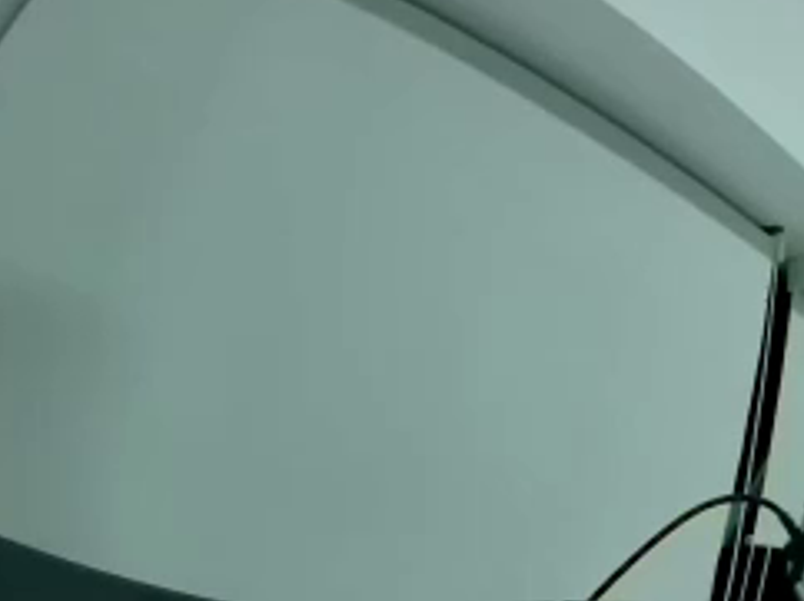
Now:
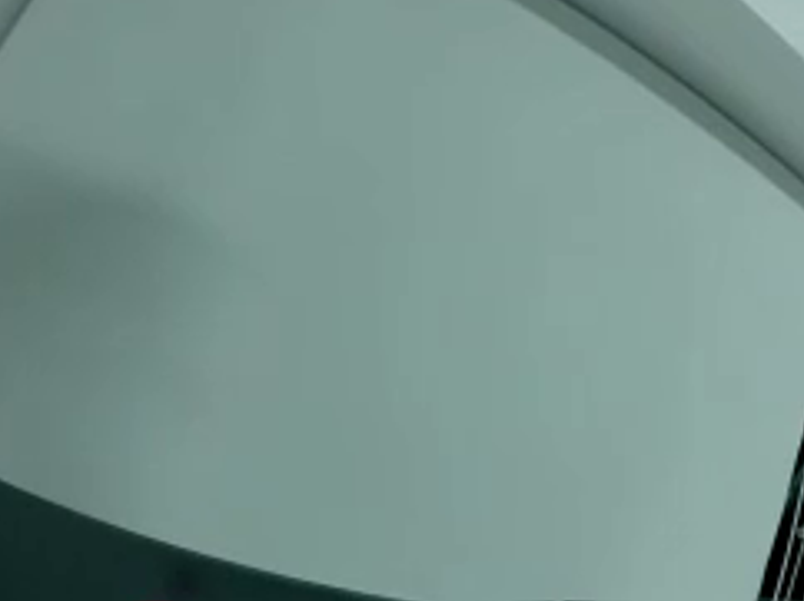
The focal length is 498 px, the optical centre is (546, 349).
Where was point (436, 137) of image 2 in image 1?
[373, 187]
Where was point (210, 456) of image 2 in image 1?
[171, 498]
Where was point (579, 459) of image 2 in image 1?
[522, 484]
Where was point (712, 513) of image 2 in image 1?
[656, 527]
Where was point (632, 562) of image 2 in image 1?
[580, 579]
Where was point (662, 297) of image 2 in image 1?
[595, 326]
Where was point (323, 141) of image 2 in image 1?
[266, 195]
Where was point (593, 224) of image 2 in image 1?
[525, 261]
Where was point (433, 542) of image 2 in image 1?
[386, 570]
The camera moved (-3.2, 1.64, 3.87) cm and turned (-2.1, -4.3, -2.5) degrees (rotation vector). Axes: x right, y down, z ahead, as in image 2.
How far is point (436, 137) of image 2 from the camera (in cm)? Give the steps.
In image 1: (373, 187)
Lens distortion: too large to triangulate
Estimated depth: about 52.6 cm
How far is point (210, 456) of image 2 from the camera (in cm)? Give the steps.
In image 1: (171, 498)
Lens distortion: too large to triangulate
Estimated depth: about 42.9 cm
